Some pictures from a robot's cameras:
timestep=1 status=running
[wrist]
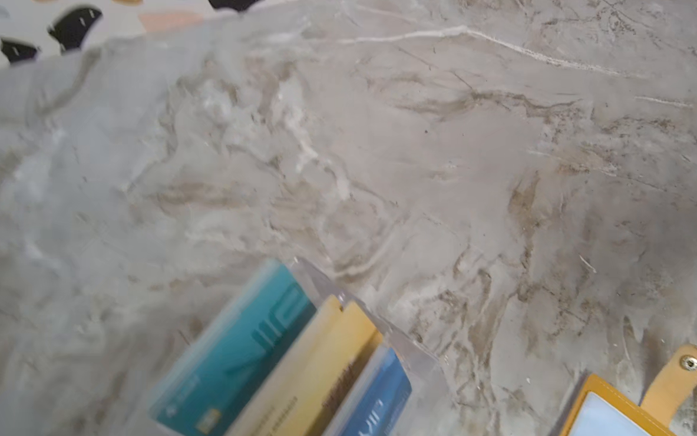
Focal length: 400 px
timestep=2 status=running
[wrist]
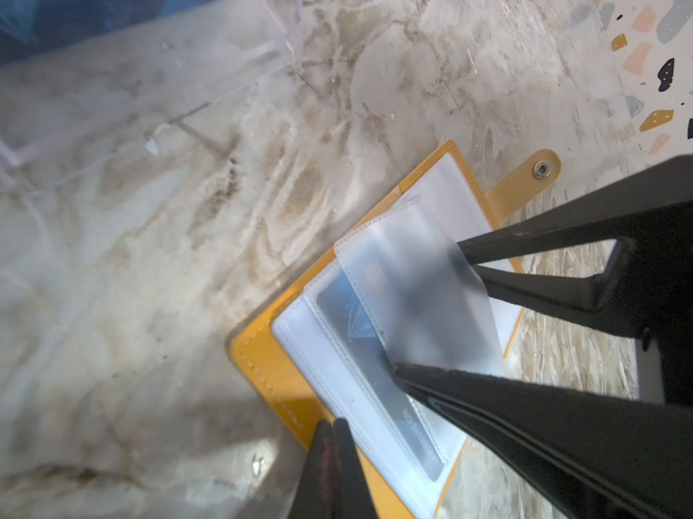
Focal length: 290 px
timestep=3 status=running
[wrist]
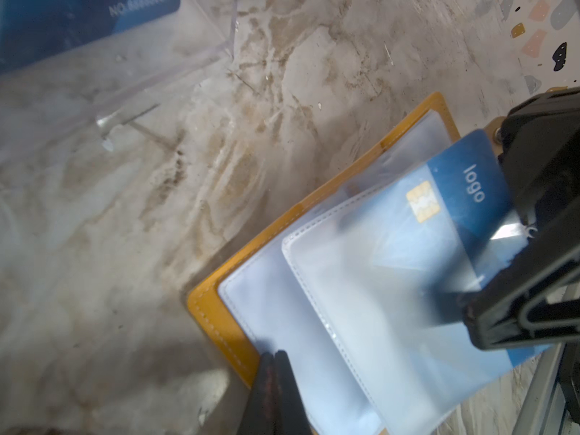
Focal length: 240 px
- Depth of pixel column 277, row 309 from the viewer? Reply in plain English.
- I'd estimate 0.096 meters.
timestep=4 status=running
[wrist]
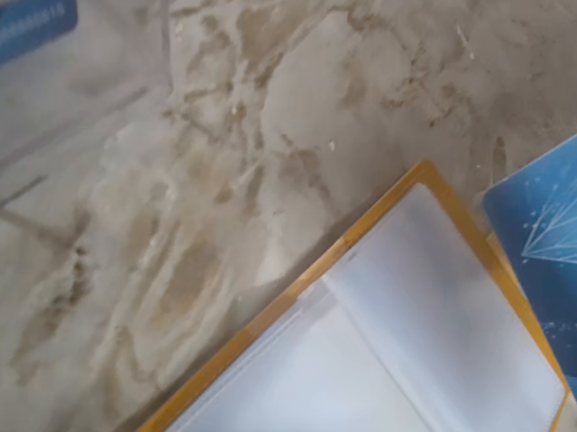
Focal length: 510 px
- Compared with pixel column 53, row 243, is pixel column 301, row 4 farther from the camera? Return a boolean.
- True
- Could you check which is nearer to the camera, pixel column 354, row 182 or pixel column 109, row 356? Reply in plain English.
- Closer: pixel column 109, row 356
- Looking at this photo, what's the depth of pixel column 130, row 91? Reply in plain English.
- Maybe 0.155 meters.
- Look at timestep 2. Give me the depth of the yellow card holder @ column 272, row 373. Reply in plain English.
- About 0.090 meters.
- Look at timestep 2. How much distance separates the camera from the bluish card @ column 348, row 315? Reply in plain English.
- 0.105 meters or so.
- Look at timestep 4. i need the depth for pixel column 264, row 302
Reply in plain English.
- 0.149 meters from the camera.
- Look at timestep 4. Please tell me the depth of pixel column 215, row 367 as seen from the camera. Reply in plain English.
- 0.131 meters or so.
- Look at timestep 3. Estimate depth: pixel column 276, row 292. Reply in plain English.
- Around 0.096 meters.
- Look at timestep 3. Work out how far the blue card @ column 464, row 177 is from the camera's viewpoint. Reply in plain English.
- Maybe 0.088 meters.
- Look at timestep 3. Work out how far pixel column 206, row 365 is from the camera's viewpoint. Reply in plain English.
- Pixel column 206, row 365 sits about 0.085 meters away.
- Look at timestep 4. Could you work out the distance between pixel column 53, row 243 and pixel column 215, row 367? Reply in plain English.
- Somewhere around 0.048 meters.
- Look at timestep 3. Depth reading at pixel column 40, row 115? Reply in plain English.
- 0.072 meters or so.
